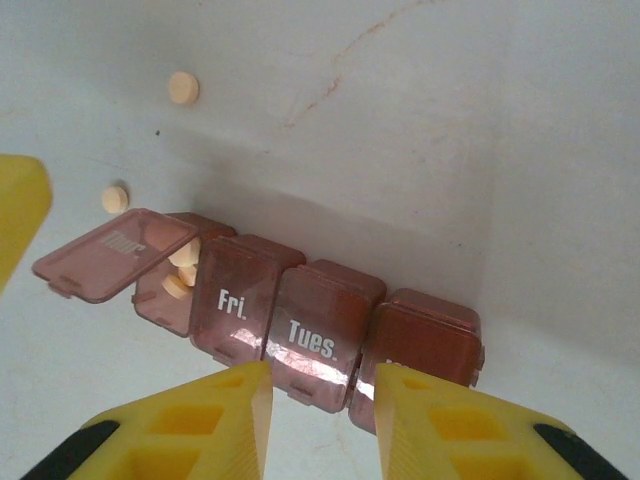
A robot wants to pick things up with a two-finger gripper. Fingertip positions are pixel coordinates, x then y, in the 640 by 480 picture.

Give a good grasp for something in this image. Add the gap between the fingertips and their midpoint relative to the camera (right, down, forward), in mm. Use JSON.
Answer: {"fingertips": [[277, 385], [318, 218]], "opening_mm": 61, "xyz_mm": [-7, 22, 131]}

